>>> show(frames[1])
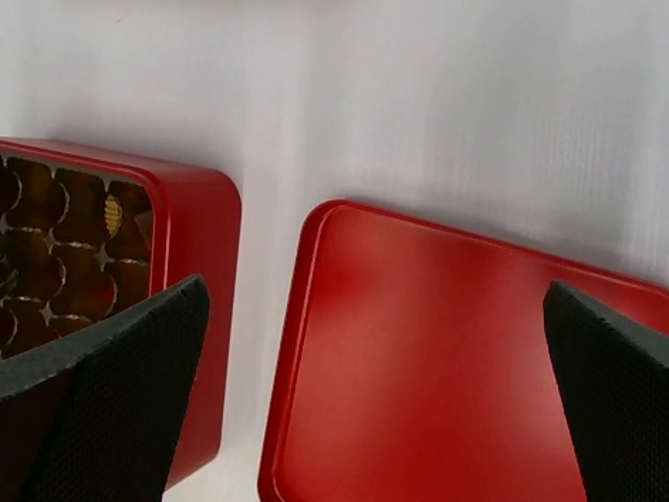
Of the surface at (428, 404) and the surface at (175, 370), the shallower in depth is the surface at (175, 370).
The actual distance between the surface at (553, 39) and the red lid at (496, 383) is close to 6 inches.
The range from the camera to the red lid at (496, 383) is 10 inches.
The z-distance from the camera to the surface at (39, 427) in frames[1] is 3 inches.
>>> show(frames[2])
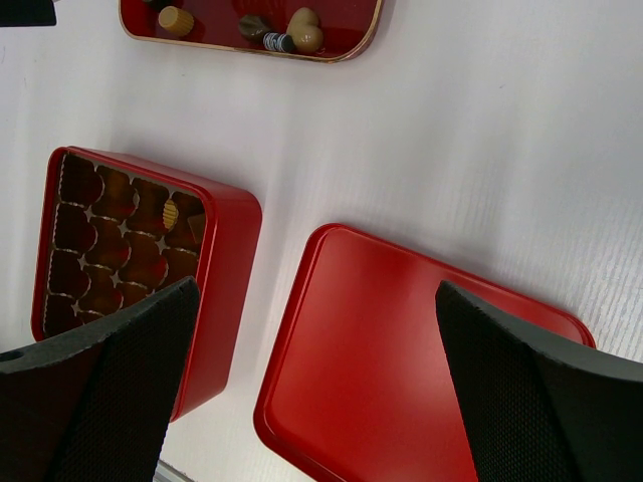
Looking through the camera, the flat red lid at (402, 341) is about 10 inches away.
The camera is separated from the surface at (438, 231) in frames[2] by 10 inches.
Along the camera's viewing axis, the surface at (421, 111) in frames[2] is 10 inches out.
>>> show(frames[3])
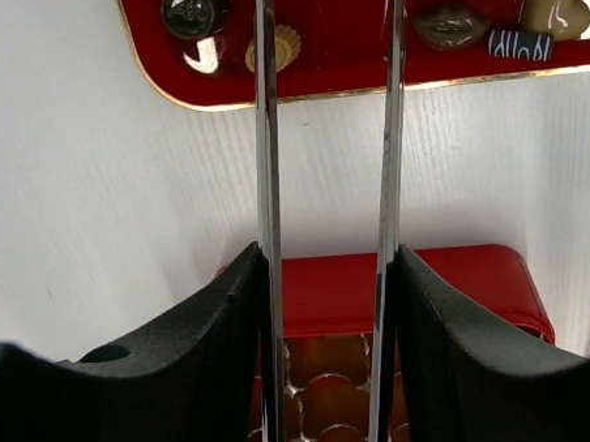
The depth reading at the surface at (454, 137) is 10 inches.
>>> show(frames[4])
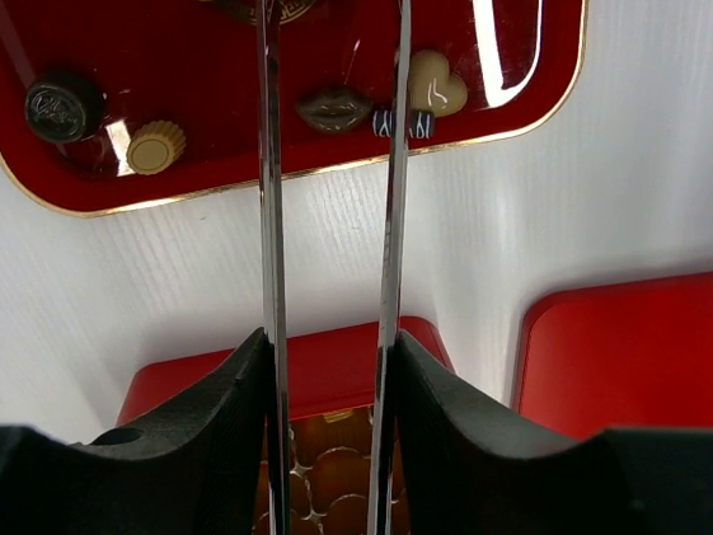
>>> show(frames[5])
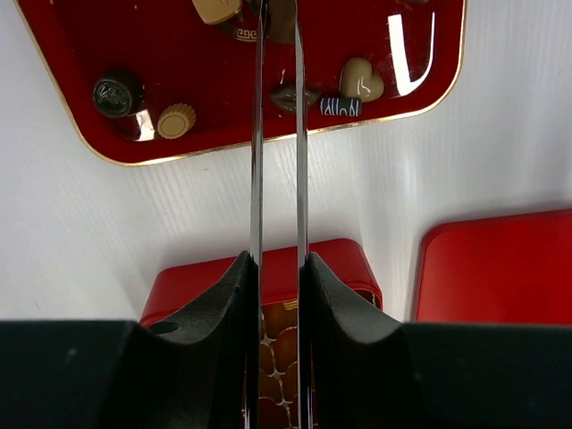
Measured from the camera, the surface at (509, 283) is 13 inches away.
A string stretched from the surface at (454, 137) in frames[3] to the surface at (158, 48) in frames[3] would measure 6 inches.
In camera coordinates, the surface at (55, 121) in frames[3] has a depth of 11 inches.
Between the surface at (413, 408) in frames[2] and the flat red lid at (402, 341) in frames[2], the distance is 2 inches.
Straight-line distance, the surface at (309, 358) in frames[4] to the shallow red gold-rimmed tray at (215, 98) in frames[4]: 5 inches.
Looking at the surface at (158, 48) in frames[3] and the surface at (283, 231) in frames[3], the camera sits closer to the surface at (158, 48) in frames[3].
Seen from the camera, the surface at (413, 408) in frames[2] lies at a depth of 10 inches.
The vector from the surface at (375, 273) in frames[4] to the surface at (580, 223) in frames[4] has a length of 4 inches.
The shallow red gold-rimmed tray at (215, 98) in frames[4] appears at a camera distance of 8 inches.
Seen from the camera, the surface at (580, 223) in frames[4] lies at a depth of 10 inches.
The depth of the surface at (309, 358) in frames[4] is 10 inches.
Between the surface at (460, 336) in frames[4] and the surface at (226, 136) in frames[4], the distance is 7 inches.
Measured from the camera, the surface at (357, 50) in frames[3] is 9 inches away.
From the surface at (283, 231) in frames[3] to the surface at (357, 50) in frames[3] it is 4 inches.
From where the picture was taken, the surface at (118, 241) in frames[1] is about 12 inches away.
